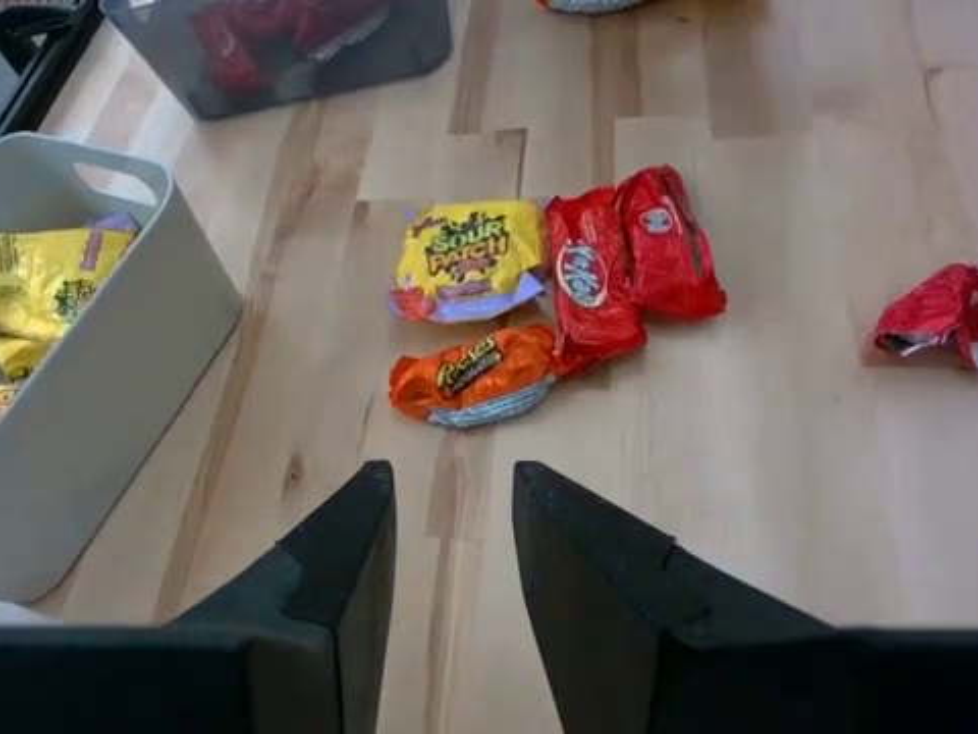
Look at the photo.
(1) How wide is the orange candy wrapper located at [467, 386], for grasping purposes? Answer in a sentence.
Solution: Measured across, the orange candy wrapper located at [467, 386] comes to 0.032 metres.
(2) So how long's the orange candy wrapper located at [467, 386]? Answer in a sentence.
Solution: From one end to the other, the orange candy wrapper located at [467, 386] is roughly 0.066 metres.
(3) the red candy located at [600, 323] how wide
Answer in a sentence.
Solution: The estimated width of the red candy located at [600, 323] is 0.032 metres.
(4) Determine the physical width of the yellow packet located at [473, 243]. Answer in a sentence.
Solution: The yellow packet located at [473, 243] has a width of 0.066 metres.
